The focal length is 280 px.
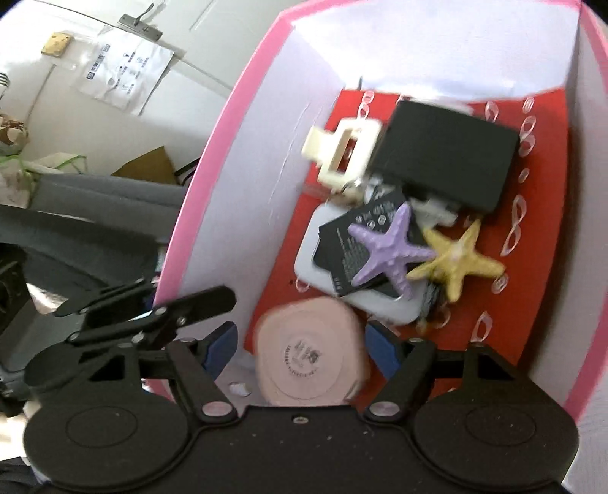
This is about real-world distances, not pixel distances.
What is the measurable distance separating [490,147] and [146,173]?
100.9 cm

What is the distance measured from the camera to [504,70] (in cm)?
12.0

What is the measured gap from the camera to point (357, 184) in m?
0.192

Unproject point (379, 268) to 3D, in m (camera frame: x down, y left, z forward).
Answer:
(0.003, -0.046, 0.167)

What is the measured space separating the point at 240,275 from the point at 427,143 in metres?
0.170

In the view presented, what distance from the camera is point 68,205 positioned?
20.62 inches

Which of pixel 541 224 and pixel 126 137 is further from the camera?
pixel 126 137

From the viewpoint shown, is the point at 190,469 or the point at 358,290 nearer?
the point at 190,469

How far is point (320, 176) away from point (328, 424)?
17.8cm

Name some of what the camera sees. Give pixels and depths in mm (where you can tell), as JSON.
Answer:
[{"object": "black block", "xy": [445, 152], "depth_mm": 150}, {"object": "round pink case", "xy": [312, 353]}, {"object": "yellow starfish", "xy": [456, 262], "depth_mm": 143}, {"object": "black battery", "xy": [342, 239], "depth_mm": 193}, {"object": "cream clip", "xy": [342, 152], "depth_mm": 200}, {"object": "white slab", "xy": [308, 262], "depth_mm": 212}]

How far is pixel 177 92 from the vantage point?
0.892 metres

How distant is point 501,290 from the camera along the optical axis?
0.132 meters

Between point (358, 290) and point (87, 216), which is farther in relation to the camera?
point (87, 216)

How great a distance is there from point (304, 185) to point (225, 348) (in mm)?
165

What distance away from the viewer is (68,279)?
547mm

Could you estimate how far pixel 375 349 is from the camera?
0.114 metres

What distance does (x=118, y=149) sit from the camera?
32.91 inches

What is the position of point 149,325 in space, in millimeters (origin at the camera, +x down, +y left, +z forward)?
(34, 85, 139)
